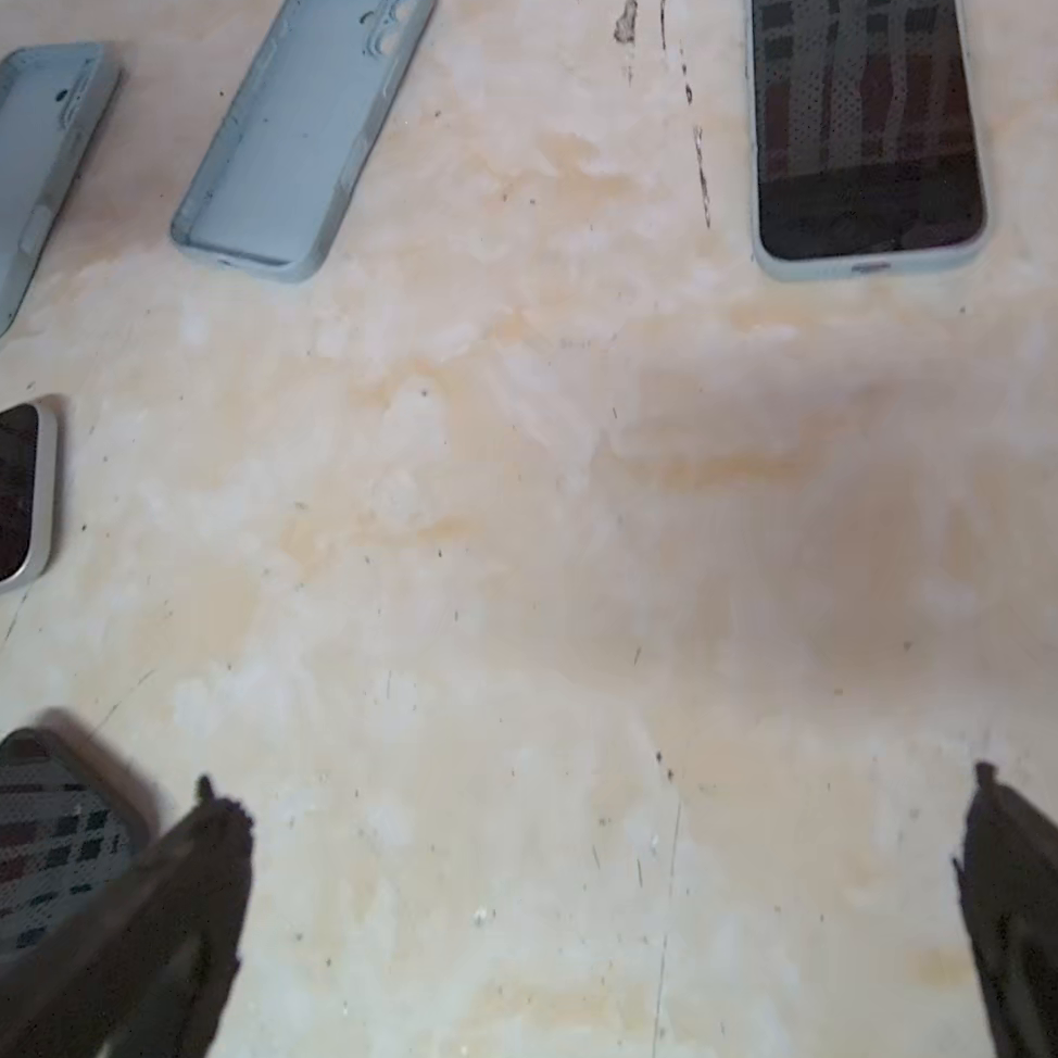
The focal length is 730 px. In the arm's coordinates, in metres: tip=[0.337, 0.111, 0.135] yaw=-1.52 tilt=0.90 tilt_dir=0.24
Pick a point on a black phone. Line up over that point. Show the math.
Black phone: pixel (51, 835)
Going straight down, the gripper lands at: (701, 812)
Offset right in the image ≈ -0.206 m
Offset up in the image ≈ -0.007 m
Image right, in the arm's axes = (cos(yaw), sin(yaw)) = (cos(-1.52), sin(-1.52)) = (0.051, -0.999)
Image up, in the arm's axes = (-sin(yaw), cos(yaw)) = (0.999, 0.051)
Move = offset right · image right + offset up · image up = -0.206 · (0.051, -0.999) + (-0.007) · (0.999, 0.051) = (-0.017, 0.205) m
New position = tip + move = (0.337, 0.111) + (-0.017, 0.205) = (0.320, 0.316) m
Distance to move = √((-0.017)² + 0.205²) = 0.206 m
Lined up before the move (within 0.02 m)? 0.206 ≥ 0.02, so no
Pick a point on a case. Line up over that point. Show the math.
Case: pixel (261, 211)
Going straight down, the gripper lands at: (701, 812)
Offset right in the image ≈ -0.171 m
Offset up in the image ≈ 0.215 m
Image right, in the arm's axes = (cos(yaw), sin(yaw)) = (cos(-1.52), sin(-1.52)) = (0.051, -0.999)
Image up, in the arm's axes = (-sin(yaw), cos(yaw)) = (0.999, 0.051)
Move = offset right · image right + offset up · image up = -0.171 · (0.051, -0.999) + 0.215 · (0.999, 0.051) = (0.206, 0.182) m
New position = tip + move = (0.337, 0.111) + (0.206, 0.182) = (0.543, 0.293) m
Distance to move = √(0.206² + 0.182²) = 0.275 m
Lined up before the move (within 0.02 m)? 0.275 ≥ 0.02, so no
